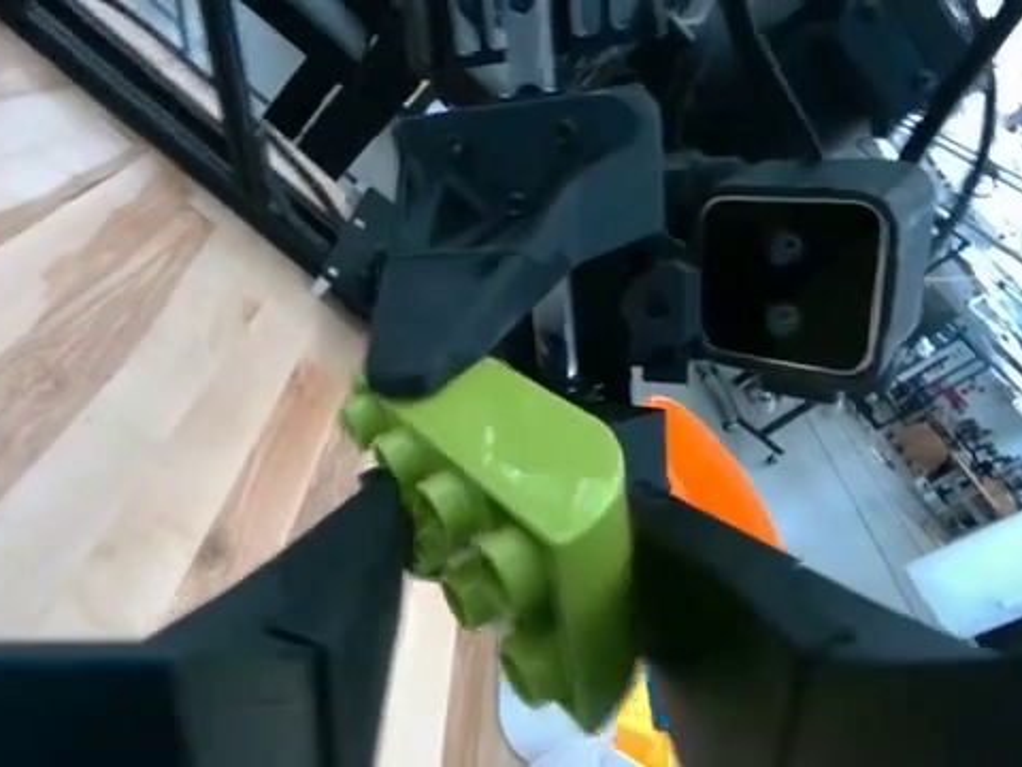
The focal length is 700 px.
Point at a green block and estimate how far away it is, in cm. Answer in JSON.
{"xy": [501, 459], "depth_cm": 9.2}
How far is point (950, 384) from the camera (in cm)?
459.0
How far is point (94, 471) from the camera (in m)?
0.340
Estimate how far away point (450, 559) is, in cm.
9.3
